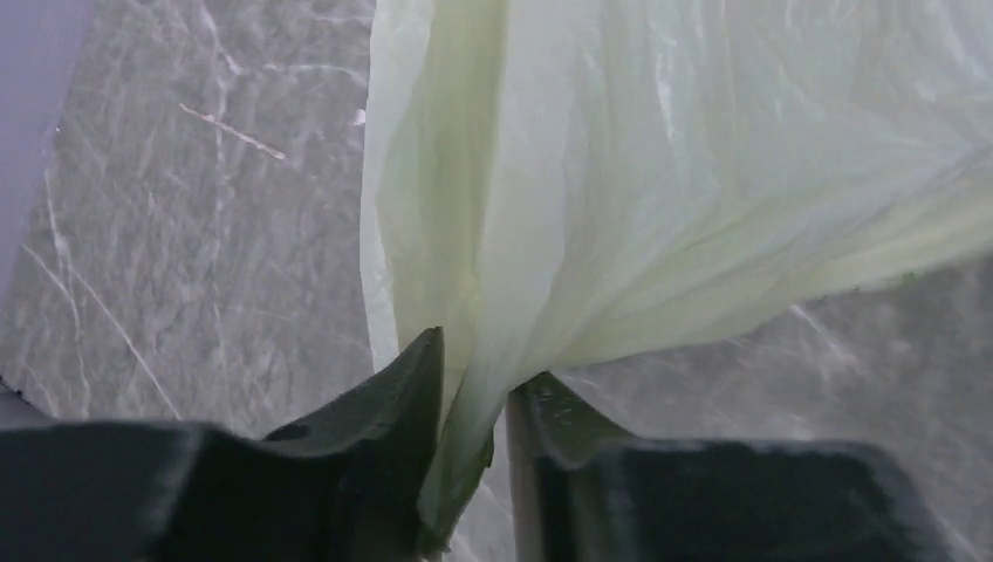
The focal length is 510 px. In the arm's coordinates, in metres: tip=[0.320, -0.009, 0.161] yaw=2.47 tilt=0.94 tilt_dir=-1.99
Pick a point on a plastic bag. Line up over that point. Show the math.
Plastic bag: at (659, 166)
Going straight down, the gripper lands at: (569, 318)
Gap right in the picture ≈ 0.050 m
Gap up in the picture ≈ 0.065 m
Picture right, in the arm's axes = (cos(yaw), sin(yaw)) = (cos(2.47), sin(2.47)) = (-0.783, 0.622)
Picture up, in the arm's axes = (-sin(yaw), cos(yaw)) = (-0.622, -0.783)
Move = gap right × picture right + gap up × picture up = 0.050 × (-0.783, 0.622) + 0.065 × (-0.622, -0.783) = (-0.080, -0.020) m
Goal = tip + move = (0.320, -0.009) + (-0.080, -0.020) = (0.240, -0.029) m
Distance to move = √((-0.080)² + (-0.020)²) = 0.082 m
Lined up before moving (within 0.02 m)? 0.082 ≥ 0.02, so no
